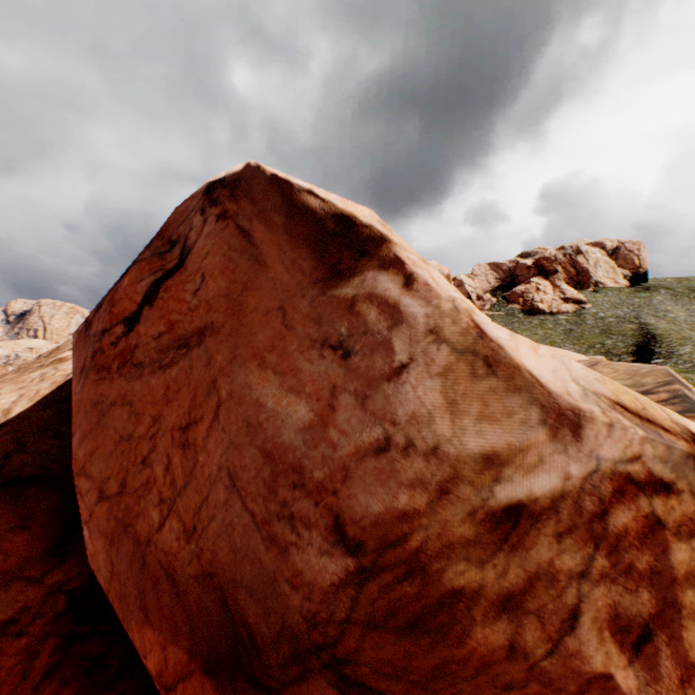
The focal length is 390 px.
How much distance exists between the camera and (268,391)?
16.9 feet

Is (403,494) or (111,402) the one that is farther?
(111,402)

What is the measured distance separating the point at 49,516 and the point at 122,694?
14.5 feet

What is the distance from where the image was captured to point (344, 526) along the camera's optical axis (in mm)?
4301

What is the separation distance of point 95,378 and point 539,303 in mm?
86594

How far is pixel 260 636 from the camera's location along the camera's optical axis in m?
4.55

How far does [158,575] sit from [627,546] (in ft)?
20.2

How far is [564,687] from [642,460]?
239 centimetres

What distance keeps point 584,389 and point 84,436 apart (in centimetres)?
822

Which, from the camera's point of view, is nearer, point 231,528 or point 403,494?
point 403,494

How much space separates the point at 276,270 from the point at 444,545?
13.6 ft

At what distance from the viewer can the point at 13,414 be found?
31.6ft

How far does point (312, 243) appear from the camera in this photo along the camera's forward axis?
5563 mm

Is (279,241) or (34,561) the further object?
(34,561)

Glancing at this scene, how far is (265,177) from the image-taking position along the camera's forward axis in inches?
236

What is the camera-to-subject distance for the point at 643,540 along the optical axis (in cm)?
412

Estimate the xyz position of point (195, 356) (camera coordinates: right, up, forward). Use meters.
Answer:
(-2.45, -0.14, 6.13)

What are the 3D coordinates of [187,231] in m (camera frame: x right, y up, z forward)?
(-3.10, 2.23, 7.28)

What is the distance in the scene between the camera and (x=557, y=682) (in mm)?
4022

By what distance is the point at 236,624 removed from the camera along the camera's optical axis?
482 centimetres

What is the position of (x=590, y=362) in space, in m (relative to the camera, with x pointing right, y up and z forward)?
(10.59, -0.63, 17.45)

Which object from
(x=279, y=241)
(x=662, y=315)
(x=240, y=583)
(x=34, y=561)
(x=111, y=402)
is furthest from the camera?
(x=662, y=315)

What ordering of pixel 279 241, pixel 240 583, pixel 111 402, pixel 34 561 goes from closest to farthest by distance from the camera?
1. pixel 240 583
2. pixel 279 241
3. pixel 111 402
4. pixel 34 561
